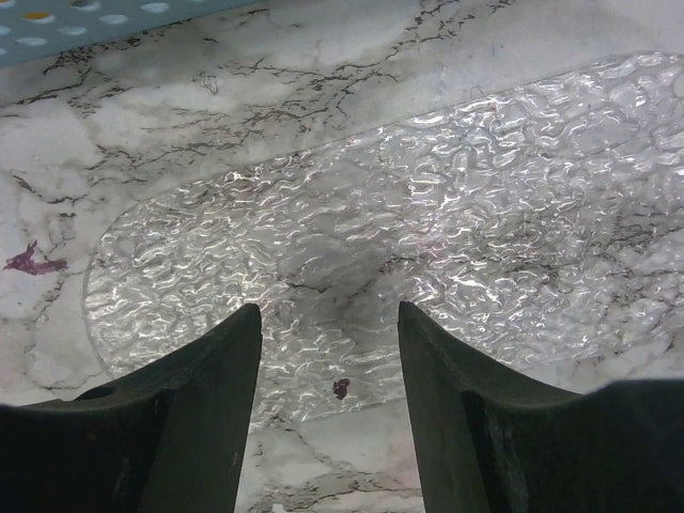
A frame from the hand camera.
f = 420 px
Operator: In this picture, how far from the camera is the spot at pixel <144, 341>?
A: 13.3cm B: 18.9cm
Robot: B
Operator: Give me the range from the camera to the spot at pixel <355, 369>.
A: 29.5cm B: 12.1cm C: 18.9cm D: 7.7cm
Robot: C
Operator: Estimate depth: the spot at pixel <583, 45>.
A: 15.5cm B: 23.4cm C: 10.3cm
Robot: A
Operator: Depth reading at the spot at pixel <248, 182>?
A: 17.1cm B: 9.8cm
Robot: A
Operator: From the camera, how far is the spot at pixel <373, 304>?
A: 18.2cm B: 28.0cm
Robot: A
Operator: Could you work out the distance between the spot at pixel <379, 492> and the spot at pixel <248, 182>?
A: 16.0cm B: 24.6cm
Robot: A
